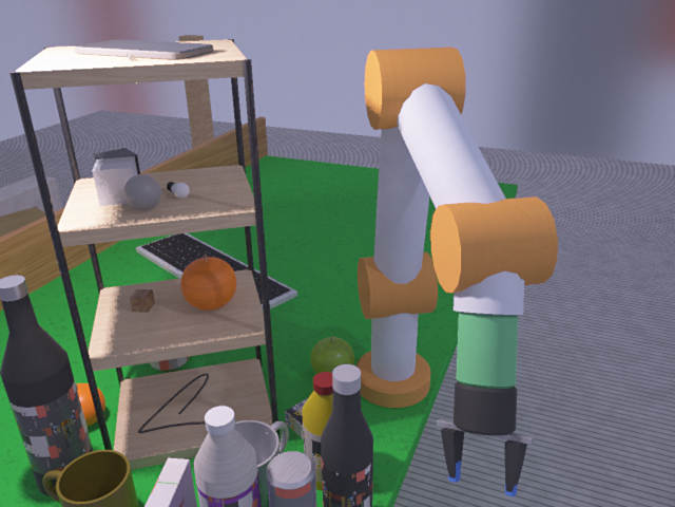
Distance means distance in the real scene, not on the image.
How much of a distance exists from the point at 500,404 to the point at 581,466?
1.524m

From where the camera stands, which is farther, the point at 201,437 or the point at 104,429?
the point at 201,437

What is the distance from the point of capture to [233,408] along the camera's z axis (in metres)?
0.897

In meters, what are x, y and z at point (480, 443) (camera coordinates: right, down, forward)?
(0.475, 0.629, 1.964)

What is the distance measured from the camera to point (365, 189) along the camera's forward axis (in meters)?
1.783

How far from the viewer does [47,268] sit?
1.283 meters

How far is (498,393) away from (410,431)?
325 millimetres

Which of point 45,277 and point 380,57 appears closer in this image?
point 380,57

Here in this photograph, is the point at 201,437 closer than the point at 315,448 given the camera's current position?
No

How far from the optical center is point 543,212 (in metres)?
0.584

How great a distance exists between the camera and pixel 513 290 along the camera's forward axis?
1.903 feet

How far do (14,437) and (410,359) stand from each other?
60.1cm

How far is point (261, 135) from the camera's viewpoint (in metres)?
2.049

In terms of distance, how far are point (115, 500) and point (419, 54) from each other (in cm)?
62.6

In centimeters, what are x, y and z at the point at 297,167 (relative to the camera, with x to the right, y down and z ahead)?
(-13.3, -28.8, 198.1)

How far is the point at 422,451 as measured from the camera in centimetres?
193.3

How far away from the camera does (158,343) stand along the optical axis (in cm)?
75.4

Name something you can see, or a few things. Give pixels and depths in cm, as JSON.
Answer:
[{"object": "bottle", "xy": [347, 445], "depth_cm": 64.1}, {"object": "phone", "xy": [145, 49], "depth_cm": 64.4}]
